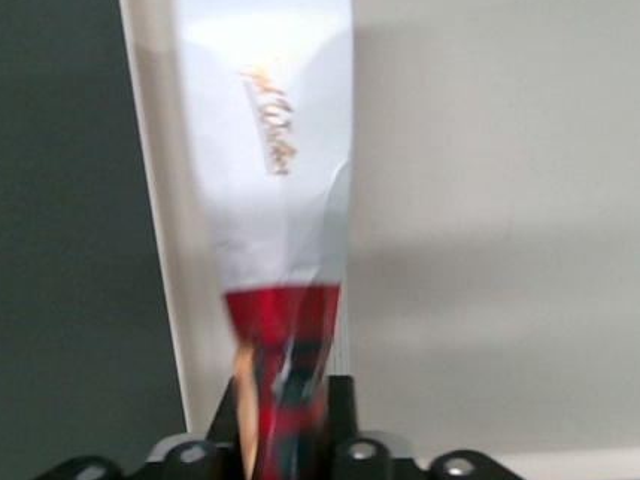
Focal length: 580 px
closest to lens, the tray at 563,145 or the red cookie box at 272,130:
red cookie box
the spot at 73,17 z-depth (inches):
9
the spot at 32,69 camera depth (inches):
9
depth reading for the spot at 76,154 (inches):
10
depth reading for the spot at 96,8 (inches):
9
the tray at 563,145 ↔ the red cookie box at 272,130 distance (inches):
7
